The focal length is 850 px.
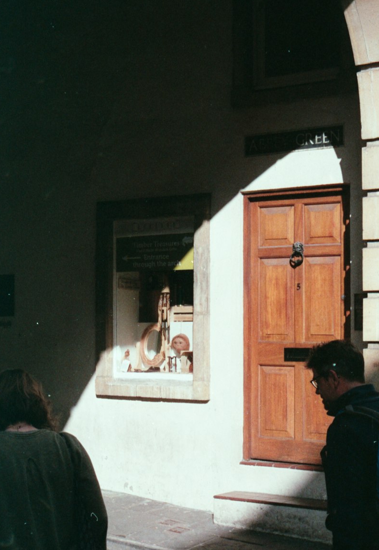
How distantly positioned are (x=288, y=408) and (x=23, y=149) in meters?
4.48

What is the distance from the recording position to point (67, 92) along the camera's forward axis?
961cm

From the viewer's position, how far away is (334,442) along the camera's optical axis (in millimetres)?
3159

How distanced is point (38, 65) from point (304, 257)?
13.7ft

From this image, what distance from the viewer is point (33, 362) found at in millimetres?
9840

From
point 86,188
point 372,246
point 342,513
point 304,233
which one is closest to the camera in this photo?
point 342,513

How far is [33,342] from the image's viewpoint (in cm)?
985

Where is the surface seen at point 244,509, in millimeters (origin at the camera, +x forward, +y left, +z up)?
(7684, -498, -2117)

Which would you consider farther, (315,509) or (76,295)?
(76,295)

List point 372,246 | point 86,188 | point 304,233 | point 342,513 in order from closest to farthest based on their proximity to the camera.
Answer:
point 342,513 < point 372,246 < point 304,233 < point 86,188

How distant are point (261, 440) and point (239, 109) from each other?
3.21 meters

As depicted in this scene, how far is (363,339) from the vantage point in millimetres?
6634

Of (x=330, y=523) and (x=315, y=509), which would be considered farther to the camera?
(x=315, y=509)

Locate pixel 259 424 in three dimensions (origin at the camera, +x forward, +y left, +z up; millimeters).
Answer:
(8133, -665, -1430)

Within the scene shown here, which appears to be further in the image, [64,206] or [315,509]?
[64,206]

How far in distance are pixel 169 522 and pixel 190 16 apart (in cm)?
501

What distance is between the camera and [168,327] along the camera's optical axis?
29.6ft

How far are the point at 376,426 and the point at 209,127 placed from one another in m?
5.80

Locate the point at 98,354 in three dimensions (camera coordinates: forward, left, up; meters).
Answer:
(9.18, 0.98, -0.86)

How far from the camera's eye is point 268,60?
8315 millimetres

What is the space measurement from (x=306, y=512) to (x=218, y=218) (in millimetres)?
2910

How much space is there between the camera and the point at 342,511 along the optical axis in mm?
3045

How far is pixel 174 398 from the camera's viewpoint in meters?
8.58
